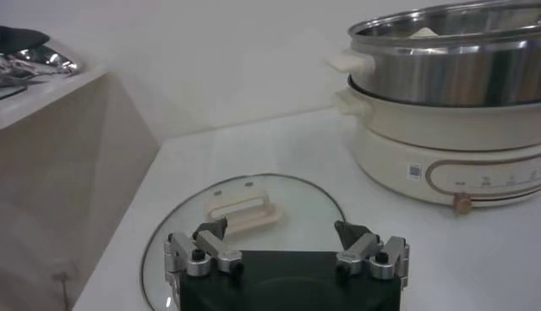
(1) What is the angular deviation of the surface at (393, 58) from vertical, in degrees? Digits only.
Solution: 1
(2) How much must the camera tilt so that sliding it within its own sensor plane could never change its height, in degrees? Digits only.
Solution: 60
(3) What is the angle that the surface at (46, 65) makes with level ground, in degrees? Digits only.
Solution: 76
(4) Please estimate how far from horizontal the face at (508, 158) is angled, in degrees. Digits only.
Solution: 83
